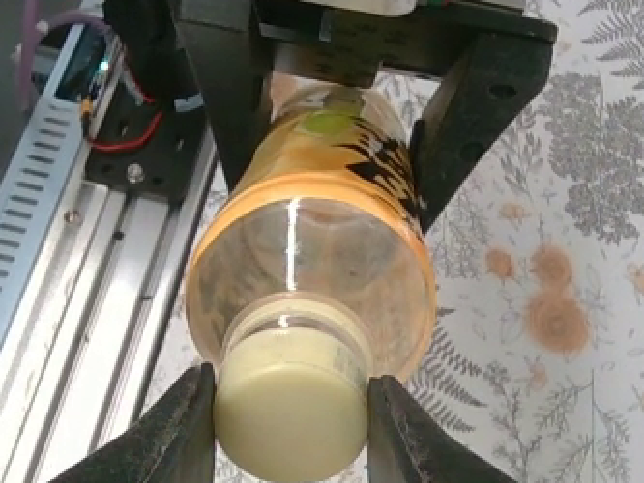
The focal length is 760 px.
* **the point at <99, 136> or the pale cap at <289, 408> in front:** The pale cap at <289, 408>
* **the point at <39, 192> distance from viewpoint:** 50.9 centimeters
* **the point at <117, 120> range from camera:** 53.4 centimeters
* **lens-to-point at <209, 288> distance:** 17.4 centimeters
* **measured distance the point at <87, 364> to the point at <289, 476>:** 35.0 centimeters
* **the point at <542, 437> distance from lens:** 48.5 centimeters
* **which nearer the point at <289, 476> or the point at <87, 364>:** The point at <289, 476>
